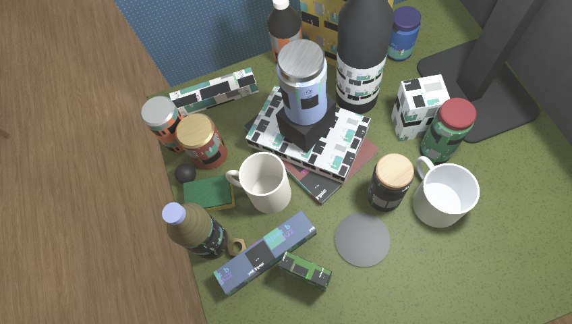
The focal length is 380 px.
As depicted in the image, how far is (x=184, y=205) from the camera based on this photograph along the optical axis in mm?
590

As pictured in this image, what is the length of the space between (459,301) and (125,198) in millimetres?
1515

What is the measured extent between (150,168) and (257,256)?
1.286m

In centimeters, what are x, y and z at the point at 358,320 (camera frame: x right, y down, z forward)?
(12.3, 27.0, 65.3)

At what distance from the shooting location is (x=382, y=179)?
60.4cm

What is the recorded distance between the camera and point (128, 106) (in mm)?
1962

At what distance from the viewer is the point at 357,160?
0.747 m

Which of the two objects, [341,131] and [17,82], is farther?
[17,82]

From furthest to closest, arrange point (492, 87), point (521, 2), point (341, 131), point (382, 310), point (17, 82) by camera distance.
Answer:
point (17, 82) > point (492, 87) > point (341, 131) > point (382, 310) > point (521, 2)

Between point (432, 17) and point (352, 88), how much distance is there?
332 mm

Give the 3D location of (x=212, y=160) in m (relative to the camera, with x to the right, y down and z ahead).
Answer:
(-0.145, -0.002, 0.757)

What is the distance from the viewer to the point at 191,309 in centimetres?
153.9

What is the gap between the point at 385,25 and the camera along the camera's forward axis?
59.1 cm

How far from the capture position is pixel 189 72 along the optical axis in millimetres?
1292

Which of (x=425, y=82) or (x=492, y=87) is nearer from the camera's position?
(x=425, y=82)

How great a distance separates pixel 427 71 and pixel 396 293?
46.1 centimetres

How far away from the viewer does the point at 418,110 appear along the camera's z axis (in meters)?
0.667
